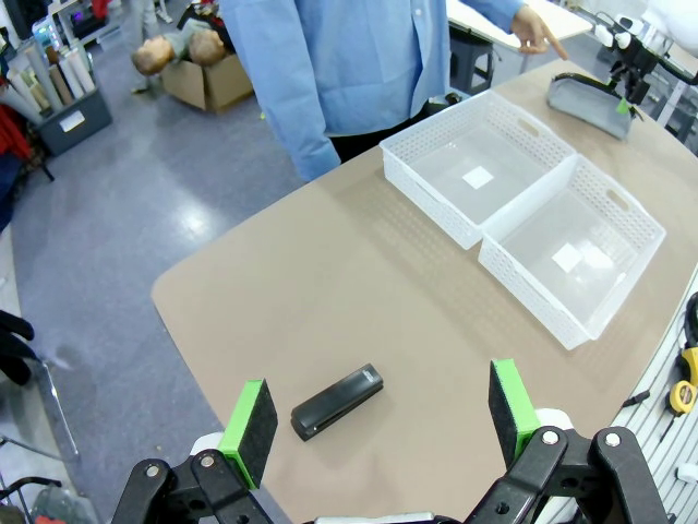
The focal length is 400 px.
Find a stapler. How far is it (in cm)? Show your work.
Pixel: (336, 401)
Edge pixels: (294, 428), (378, 373)
Apparent span = sqrt((378 - 294)**2 + (428 - 373)**2) = 100 px
Actual span ~ 11.7 cm
Depth = focal length * actual span / apparent span = 400 * 11.7 / 100 = 46.8 cm
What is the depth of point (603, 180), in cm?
58.0
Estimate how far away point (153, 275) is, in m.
1.626
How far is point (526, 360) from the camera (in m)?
0.496
